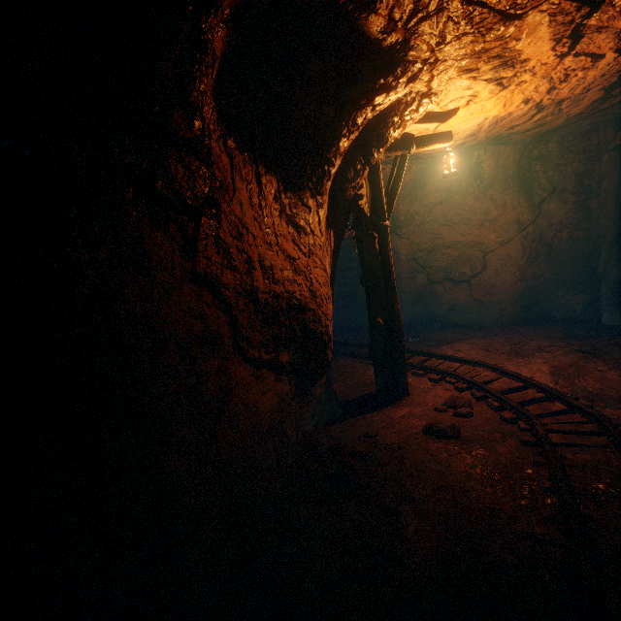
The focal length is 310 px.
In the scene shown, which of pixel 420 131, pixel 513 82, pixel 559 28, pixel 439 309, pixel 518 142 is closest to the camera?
pixel 559 28

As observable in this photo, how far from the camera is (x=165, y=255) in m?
2.35

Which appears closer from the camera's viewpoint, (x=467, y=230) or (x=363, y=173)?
(x=363, y=173)

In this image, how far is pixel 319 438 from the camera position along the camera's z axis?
4465 mm

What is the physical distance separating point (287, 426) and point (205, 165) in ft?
10.3

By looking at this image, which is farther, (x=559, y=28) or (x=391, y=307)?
(x=391, y=307)

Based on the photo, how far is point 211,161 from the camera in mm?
2656

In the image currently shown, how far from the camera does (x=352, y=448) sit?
12.6 feet

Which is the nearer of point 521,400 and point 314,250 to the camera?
point 314,250

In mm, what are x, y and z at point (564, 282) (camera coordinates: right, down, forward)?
(6569, -716, 8039)

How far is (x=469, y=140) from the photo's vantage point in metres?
6.23

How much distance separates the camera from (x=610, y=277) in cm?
720

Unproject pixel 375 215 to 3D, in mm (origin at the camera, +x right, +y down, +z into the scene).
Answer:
(1033, -1515, 4973)

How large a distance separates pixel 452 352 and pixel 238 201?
585 cm

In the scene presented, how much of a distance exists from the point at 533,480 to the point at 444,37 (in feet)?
14.6

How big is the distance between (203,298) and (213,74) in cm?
178

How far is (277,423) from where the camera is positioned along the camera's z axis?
3828 mm

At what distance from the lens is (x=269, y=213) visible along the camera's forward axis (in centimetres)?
347

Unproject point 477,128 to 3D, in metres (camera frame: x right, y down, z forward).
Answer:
(3.02, -3.28, 5.59)

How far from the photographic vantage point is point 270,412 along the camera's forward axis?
370 cm

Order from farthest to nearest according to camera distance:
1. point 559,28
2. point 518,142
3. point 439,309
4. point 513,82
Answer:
1. point 439,309
2. point 518,142
3. point 513,82
4. point 559,28

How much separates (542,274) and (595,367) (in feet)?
12.2

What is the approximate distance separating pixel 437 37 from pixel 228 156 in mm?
2193
